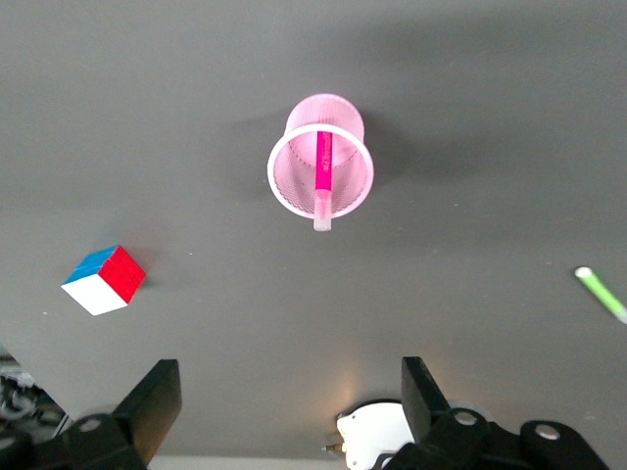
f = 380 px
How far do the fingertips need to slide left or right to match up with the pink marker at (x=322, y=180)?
1.6 cm to the right
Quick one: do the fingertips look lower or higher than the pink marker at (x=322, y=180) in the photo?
lower
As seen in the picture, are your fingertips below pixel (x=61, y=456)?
no
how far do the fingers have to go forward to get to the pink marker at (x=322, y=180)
19.0 cm
